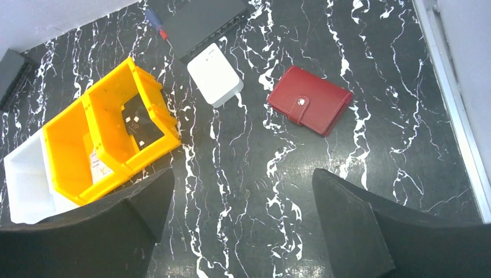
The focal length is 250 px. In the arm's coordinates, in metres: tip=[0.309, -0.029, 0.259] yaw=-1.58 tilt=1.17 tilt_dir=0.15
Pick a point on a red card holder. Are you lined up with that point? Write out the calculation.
Red card holder: at (310, 99)
Spot straight below the gripper: (303, 194)
Offset right in the image ≈ 0.024 m
Offset up in the image ≈ 0.135 m
Image right, in the arm's axes = (cos(yaw), sin(yaw)) = (cos(-1.58), sin(-1.58)) = (-0.009, -1.000)
Image up, in the arm's axes = (-sin(yaw), cos(yaw)) = (1.000, -0.009)
Move = offset right · image right + offset up · image up = 0.024 · (-0.009, -1.000) + 0.135 · (1.000, -0.009) = (0.135, -0.025) m
Target = tip + move = (0.309, -0.029) + (0.135, -0.025) = (0.444, -0.054) m
Length of the move = √(0.135² + (-0.025)²) = 0.137 m
Lined up (within 0.02 m)? 0.137 ≥ 0.02, so no
